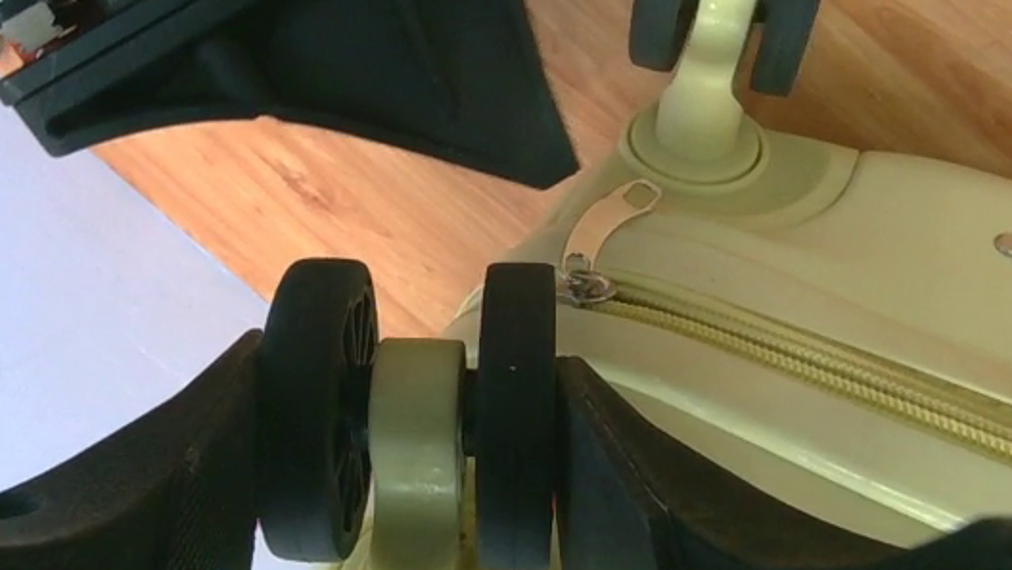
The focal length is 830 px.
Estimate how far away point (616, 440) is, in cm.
10.3
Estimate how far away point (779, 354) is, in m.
0.18
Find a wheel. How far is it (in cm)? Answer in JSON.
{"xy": [319, 342], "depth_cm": 12.2}
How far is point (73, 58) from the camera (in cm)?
15.2
